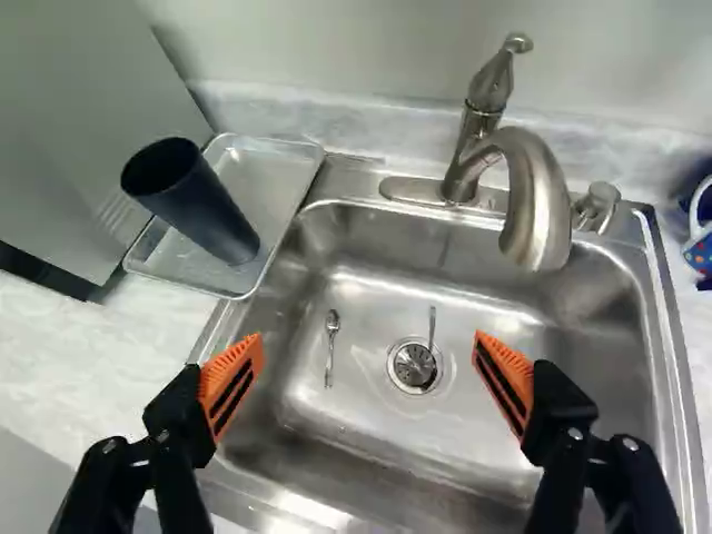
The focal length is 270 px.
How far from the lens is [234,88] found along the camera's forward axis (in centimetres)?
47.2

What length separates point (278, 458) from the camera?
1.180ft

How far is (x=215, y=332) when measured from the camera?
1.221 feet

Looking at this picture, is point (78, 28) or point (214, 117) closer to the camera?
point (78, 28)

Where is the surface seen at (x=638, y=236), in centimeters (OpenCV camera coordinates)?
(41.1, -6.3, 39.2)

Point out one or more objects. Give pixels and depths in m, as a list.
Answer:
- dark cup [201, 213]: 0.304 m
- tray [286, 179]: 0.489 m

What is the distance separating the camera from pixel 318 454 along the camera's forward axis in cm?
42.4

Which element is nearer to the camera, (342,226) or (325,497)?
(325,497)

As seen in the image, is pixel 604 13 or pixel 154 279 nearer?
pixel 604 13

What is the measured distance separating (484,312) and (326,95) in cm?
50.9

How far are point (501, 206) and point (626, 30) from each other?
0.779 feet

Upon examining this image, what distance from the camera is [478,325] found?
0.556 m

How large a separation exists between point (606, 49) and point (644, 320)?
34.6cm

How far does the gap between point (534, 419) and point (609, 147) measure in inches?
18.48

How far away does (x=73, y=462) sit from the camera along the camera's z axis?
31.2 centimetres

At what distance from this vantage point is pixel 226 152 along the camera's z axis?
20.93 inches

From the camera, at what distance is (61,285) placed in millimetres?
334

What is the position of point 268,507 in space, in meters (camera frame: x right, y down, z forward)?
(-0.105, 0.248, 0.284)
